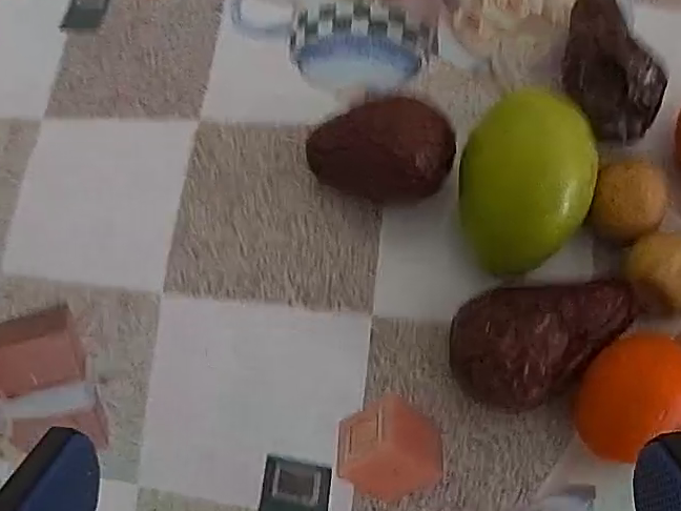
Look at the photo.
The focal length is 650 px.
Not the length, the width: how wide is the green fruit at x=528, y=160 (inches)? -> 1.5 in
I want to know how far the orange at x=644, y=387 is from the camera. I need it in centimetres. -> Depth: 15.1 cm.
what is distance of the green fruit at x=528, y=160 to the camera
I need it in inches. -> Depth: 6.7 in.
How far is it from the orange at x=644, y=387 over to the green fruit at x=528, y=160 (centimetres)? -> Looks like 6.8 cm.
